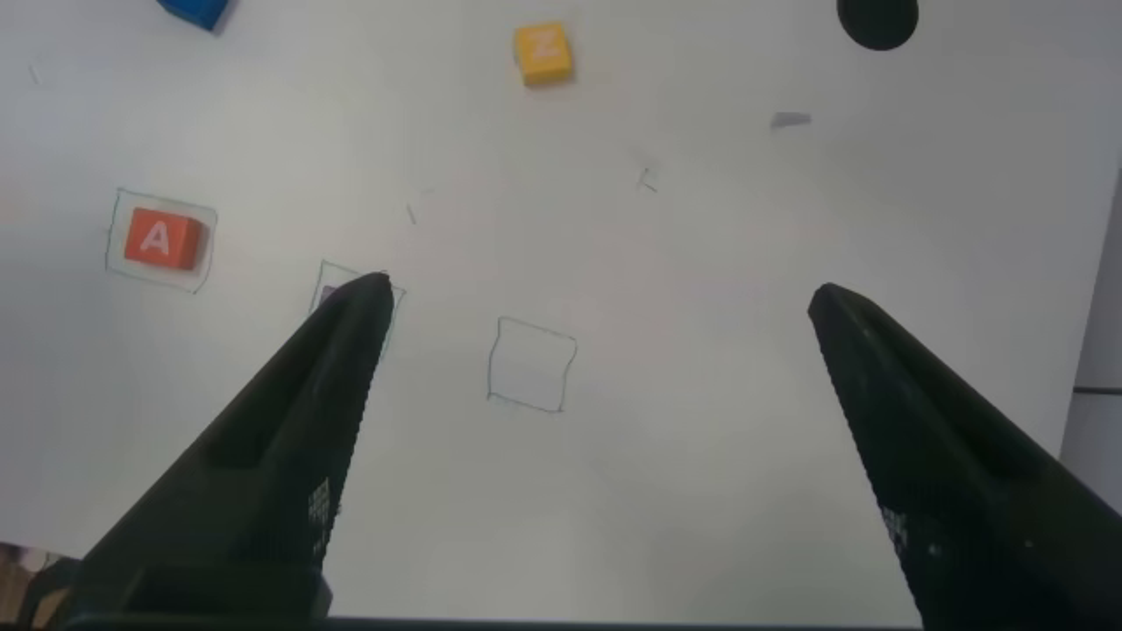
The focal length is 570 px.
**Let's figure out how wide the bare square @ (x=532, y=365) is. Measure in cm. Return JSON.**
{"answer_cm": 5}

